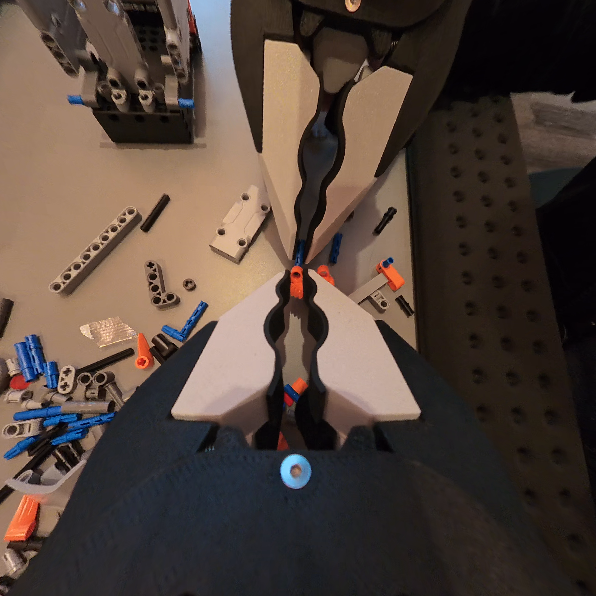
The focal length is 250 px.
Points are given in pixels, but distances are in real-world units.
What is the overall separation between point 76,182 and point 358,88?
0.648ft

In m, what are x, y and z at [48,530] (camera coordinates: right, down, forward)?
(-0.130, 0.121, 0.131)

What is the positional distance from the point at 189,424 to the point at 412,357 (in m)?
0.066

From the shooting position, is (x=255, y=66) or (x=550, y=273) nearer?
(x=255, y=66)

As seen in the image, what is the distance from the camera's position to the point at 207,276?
0.173m

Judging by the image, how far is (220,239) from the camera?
0.173 metres

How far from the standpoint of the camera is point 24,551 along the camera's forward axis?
124 millimetres

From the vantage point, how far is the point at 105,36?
0.465 ft

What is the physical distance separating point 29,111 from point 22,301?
14.8cm

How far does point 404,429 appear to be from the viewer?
0.060 m

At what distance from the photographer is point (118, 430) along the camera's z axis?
60mm

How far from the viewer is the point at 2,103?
0.611 ft

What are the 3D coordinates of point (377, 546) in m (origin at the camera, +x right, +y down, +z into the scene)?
(0.013, 0.040, 0.040)

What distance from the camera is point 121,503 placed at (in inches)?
1.77

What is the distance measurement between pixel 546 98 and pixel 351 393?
2074 mm

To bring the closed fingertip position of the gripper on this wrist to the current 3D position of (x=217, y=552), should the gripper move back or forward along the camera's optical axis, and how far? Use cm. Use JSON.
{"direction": "back", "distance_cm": 11.2}

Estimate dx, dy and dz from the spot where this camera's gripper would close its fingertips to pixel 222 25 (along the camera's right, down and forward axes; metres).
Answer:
(-0.069, -0.236, 0.079)

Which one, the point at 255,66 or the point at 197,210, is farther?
the point at 197,210

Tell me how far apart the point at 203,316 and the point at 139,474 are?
0.121m

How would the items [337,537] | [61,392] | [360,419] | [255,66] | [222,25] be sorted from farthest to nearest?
[222,25]
[61,392]
[255,66]
[360,419]
[337,537]

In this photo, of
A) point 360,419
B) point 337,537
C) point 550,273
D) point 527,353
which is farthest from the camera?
point 550,273

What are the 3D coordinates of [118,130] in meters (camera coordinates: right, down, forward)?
(-0.129, -0.120, 0.179)

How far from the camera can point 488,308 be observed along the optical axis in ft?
0.556

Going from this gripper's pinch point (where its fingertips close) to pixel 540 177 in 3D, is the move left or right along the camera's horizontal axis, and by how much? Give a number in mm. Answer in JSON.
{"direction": "right", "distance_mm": 337}

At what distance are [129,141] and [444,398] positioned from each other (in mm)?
252

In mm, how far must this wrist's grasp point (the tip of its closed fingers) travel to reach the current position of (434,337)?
102

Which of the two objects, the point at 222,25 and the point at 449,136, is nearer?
the point at 449,136
